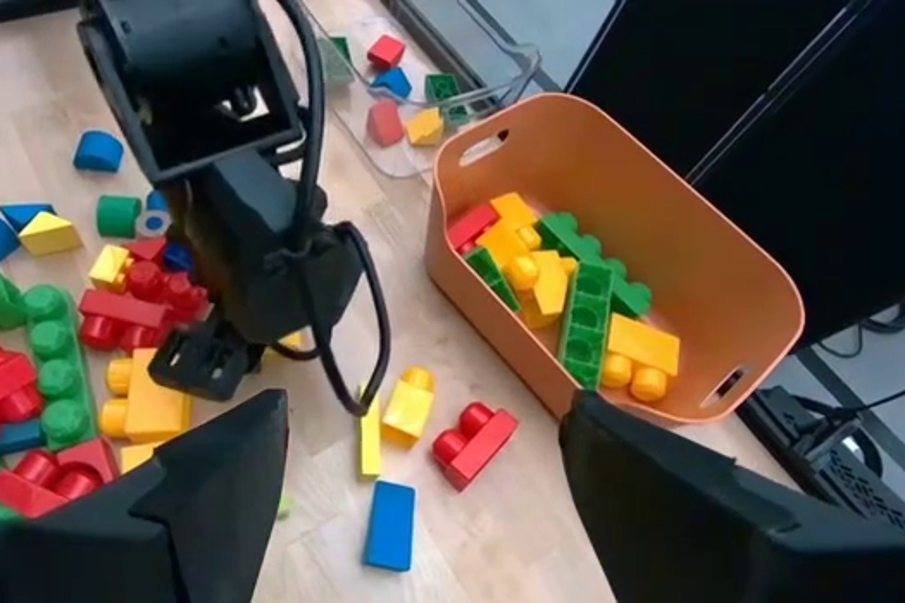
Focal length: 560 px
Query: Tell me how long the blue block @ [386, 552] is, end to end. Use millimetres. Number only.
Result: 57
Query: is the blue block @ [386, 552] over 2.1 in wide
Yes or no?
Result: no
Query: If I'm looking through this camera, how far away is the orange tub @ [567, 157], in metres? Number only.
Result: 0.504
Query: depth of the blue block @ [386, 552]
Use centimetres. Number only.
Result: 37.7
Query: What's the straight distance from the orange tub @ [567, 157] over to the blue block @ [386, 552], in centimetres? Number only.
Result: 36.8
